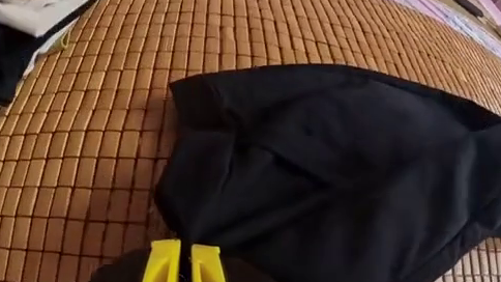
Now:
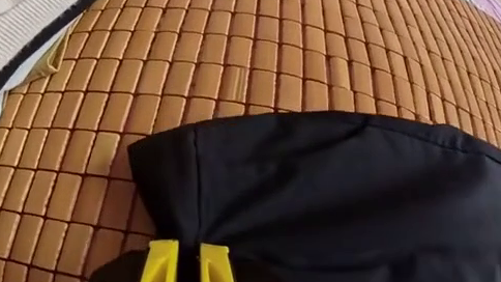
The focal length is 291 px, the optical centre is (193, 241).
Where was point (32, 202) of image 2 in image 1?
[54, 106]
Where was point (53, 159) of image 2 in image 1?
[66, 86]
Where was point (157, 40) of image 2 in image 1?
[123, 30]
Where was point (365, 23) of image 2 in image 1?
[250, 7]
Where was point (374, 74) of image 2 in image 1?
[251, 31]
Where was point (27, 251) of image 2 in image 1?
[51, 127]
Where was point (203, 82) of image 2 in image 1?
[149, 45]
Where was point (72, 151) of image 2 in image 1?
[78, 81]
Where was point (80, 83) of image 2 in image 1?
[80, 52]
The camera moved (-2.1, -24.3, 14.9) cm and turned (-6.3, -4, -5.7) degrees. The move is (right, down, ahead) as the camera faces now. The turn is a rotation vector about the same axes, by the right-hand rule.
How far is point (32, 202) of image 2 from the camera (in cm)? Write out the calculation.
Match in image 1: (54, 106)
Lens distortion: too large to triangulate
Depth ≈ 24.3 cm
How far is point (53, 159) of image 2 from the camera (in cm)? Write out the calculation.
Match in image 1: (66, 86)
Lens distortion: too large to triangulate
Depth ≈ 25.0 cm
